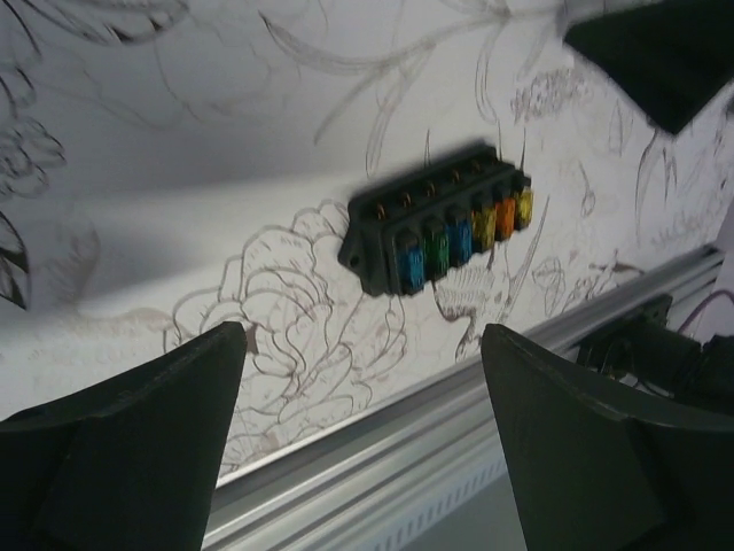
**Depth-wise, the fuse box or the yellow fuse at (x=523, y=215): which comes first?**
the fuse box

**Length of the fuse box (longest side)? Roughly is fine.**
about 10 cm

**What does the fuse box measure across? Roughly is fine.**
about 5 cm

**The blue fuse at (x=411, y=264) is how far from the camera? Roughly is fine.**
about 19 cm

